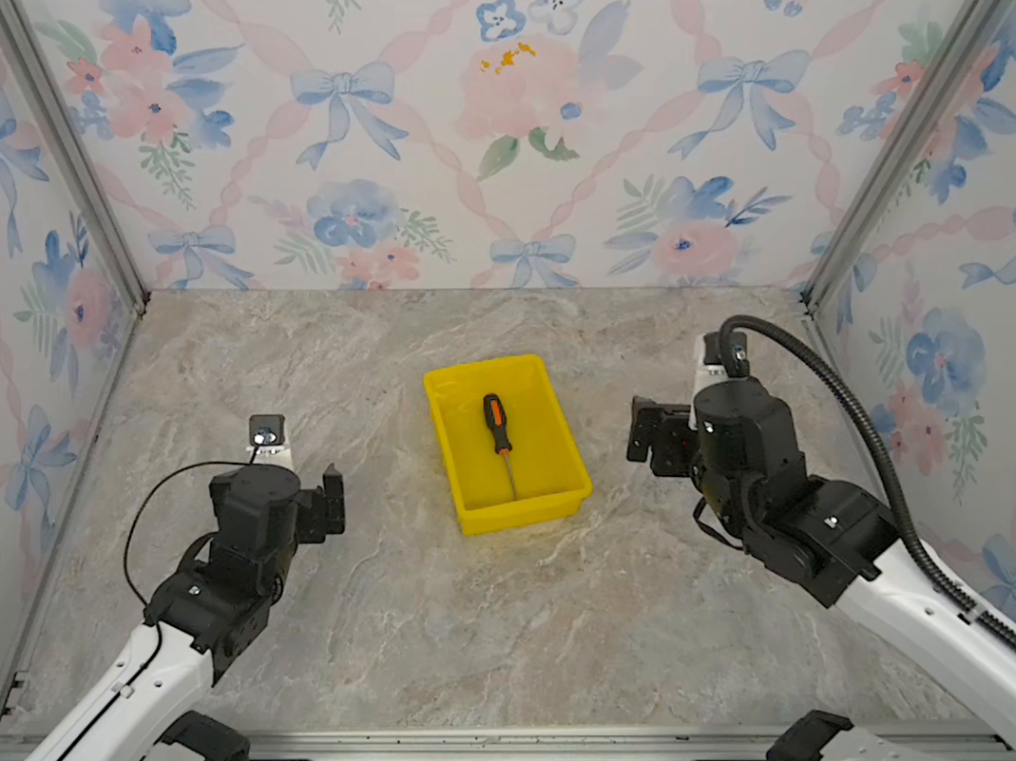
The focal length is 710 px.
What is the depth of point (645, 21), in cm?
90.7
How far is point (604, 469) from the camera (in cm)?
101.7
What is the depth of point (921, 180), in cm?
100.1
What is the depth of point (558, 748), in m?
0.810
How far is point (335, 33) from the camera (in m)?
0.917
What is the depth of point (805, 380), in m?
1.107
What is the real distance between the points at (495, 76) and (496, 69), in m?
0.008
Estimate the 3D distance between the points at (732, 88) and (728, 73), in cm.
2.5
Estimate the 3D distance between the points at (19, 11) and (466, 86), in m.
0.568
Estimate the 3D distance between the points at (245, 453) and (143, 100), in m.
0.515
